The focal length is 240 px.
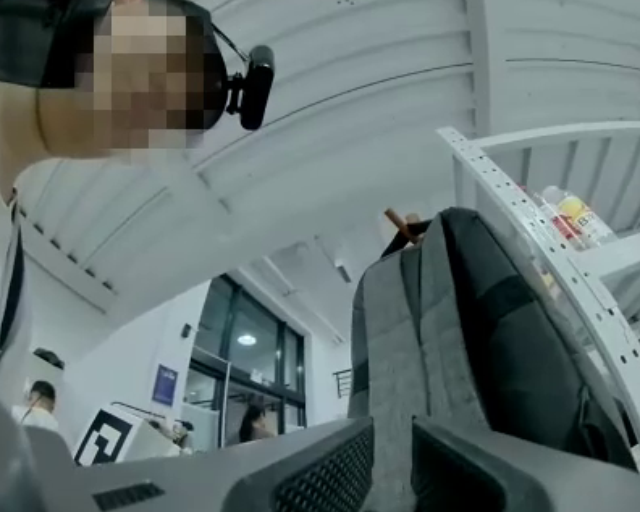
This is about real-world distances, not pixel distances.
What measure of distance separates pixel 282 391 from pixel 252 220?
415.4cm

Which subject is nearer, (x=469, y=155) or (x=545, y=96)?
(x=469, y=155)

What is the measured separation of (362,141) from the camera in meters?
1.513

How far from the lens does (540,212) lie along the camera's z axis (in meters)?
0.293

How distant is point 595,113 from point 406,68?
1553mm

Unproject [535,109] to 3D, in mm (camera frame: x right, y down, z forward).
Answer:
(1361, -1099, 1149)

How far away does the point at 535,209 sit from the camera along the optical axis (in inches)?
11.87

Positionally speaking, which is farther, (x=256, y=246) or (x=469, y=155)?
(x=256, y=246)

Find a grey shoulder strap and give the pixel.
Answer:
(391, 359)

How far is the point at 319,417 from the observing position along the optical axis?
465.0 centimetres

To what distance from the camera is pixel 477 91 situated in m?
1.167

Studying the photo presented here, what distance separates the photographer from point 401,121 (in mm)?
1406

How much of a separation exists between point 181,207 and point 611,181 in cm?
244.7

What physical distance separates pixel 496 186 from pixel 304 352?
573.7 centimetres

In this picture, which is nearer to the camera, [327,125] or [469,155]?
[469,155]

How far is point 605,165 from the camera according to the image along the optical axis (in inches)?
17.52

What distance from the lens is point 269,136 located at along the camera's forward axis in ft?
5.039

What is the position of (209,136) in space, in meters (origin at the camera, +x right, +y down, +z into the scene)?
(-0.718, -0.747, 1.529)
